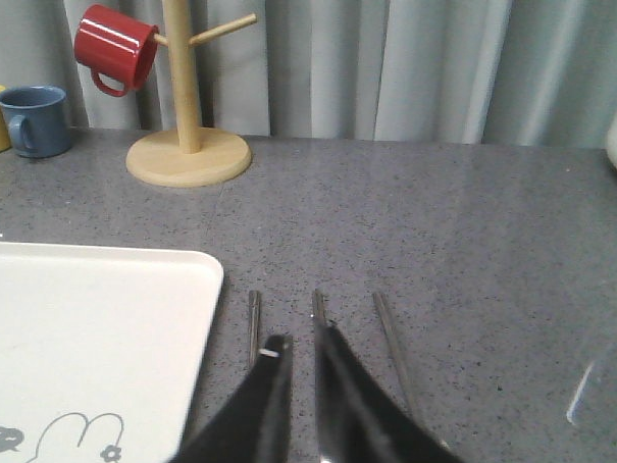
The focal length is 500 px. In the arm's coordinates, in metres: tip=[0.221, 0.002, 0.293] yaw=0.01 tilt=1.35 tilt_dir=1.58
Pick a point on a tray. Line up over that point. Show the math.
Tray: at (86, 338)
Going straight down, the gripper lands: below the image
Error right in the image ≈ -0.159 m
Error up in the image ≈ 0.188 m
Image right, in the arm's axes = (cos(yaw), sin(yaw)) = (cos(0.01), sin(0.01)) = (1.000, 0.010)
Image up, in the arm's axes = (-sin(yaw), cos(yaw)) = (-0.010, 1.000)
Move = error right * image right + error up * image up = -0.159 * (1.000, 0.010) + 0.188 * (-0.010, 1.000) = (-0.161, 0.186) m
New position = tip + move = (0.221, 0.002) + (-0.161, 0.186) = (0.060, 0.188) m
Distance to move = sqrt((-0.161)^2 + 0.186^2) = 0.246 m
Lined up to begin with (within 0.02 m)? 0.246 >= 0.02, so no
